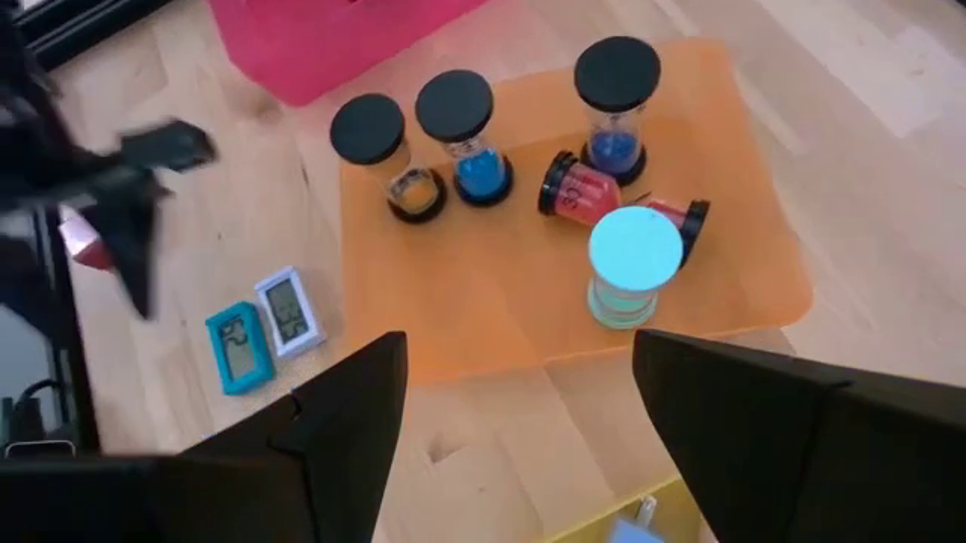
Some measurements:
Measured along the approach axis, the fingertips are short of the orange tray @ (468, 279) by 23.4 cm.
The side of the gripper that the orange tray is on is the left.
